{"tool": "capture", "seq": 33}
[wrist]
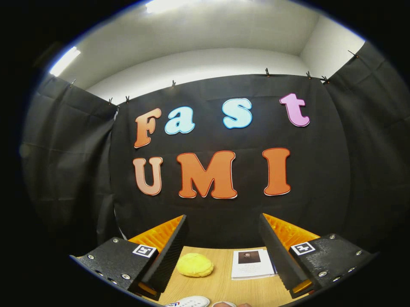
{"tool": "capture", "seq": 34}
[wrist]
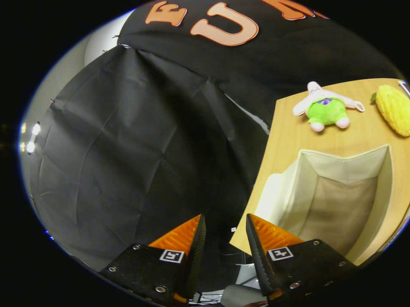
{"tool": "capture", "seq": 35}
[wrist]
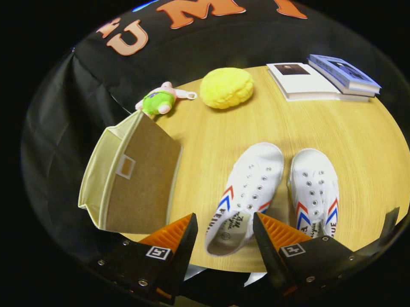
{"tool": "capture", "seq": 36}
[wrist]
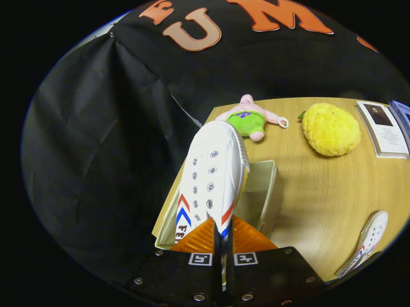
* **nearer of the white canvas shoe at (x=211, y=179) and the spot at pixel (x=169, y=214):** The white canvas shoe at (x=211, y=179).
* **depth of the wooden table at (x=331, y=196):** 222 mm.
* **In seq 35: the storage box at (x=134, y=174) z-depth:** 237 mm.
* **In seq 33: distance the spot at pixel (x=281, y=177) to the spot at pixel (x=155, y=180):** 873 mm.
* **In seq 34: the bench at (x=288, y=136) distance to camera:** 502 mm.
